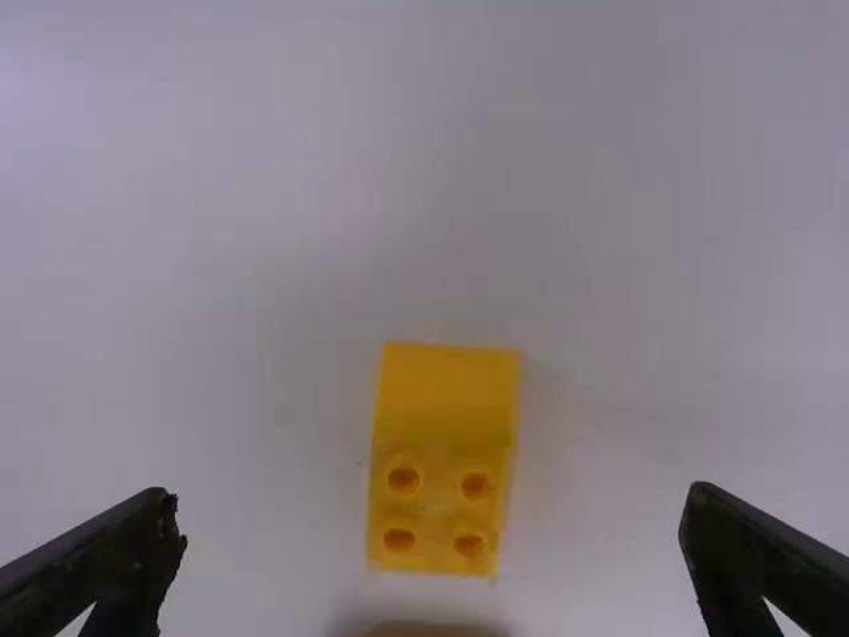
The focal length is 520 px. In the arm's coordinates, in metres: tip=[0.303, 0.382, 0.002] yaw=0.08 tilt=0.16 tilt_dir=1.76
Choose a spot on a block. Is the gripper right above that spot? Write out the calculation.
Block: at (446, 412)
Going straight down, the gripper lands at: (431, 470)
Gap right in the picture ≈ 0.003 m
Gap up in the picture ≈ 0.012 m
Picture right, in the arm's axes = (cos(yaw), sin(yaw)) = (cos(0.08), sin(0.08)) = (0.997, 0.080)
Picture up, in the arm's axes = (-sin(yaw), cos(yaw)) = (-0.080, 0.997)
Move = gap right × picture right + gap up × picture up = 0.003 × (0.997, 0.080) + 0.012 × (-0.080, 0.997) = (0.002, 0.012) m
New position = tip + move = (0.303, 0.382) + (0.002, 0.012) = (0.305, 0.394) m
Length of the move = √(0.002² + 0.012²) = 0.012 m
Lined up (within 0.02 m)? 0.012 < 0.02, so yes
